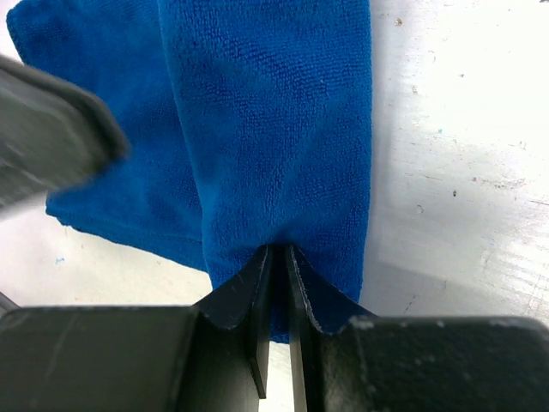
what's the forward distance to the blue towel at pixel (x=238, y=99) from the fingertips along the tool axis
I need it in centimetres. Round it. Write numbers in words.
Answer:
three centimetres
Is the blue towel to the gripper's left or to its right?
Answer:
left
